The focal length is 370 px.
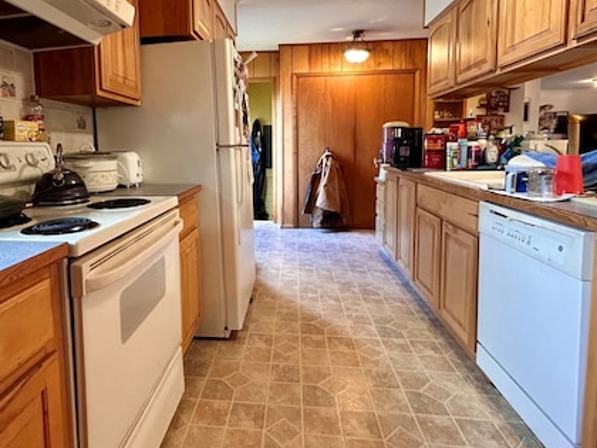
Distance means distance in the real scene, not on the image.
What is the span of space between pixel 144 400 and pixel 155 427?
5.5 inches

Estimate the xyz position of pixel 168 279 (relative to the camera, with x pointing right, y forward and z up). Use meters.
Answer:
(-0.51, 1.42, -0.21)

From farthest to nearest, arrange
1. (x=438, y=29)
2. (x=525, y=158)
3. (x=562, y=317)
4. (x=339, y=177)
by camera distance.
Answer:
(x=339, y=177)
(x=438, y=29)
(x=525, y=158)
(x=562, y=317)

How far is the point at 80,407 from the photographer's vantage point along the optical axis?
89 cm

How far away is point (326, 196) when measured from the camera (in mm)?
4525

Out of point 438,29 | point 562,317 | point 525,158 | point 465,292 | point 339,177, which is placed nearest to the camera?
point 562,317

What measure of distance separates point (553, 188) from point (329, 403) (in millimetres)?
1204

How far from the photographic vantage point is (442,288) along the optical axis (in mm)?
2226

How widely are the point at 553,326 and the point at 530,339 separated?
0.44 ft

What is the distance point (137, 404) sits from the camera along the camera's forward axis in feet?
3.85

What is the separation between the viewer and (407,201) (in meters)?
2.82

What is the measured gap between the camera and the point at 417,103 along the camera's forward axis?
4.55 metres

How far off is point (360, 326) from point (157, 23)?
2069 millimetres

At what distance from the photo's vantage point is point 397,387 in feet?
6.00

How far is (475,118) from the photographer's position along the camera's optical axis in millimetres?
3065

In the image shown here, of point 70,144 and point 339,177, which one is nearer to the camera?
point 70,144

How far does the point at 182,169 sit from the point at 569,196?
65.2 inches

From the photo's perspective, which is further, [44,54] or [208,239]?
[208,239]

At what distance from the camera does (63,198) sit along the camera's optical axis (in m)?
1.23

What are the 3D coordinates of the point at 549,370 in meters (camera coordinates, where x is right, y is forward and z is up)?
(0.78, 1.39, -0.45)

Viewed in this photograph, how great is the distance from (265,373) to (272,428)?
0.34m

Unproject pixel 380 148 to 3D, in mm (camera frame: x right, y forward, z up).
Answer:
(954, 4621, 944)

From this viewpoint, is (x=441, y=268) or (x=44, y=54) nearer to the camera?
(x=44, y=54)
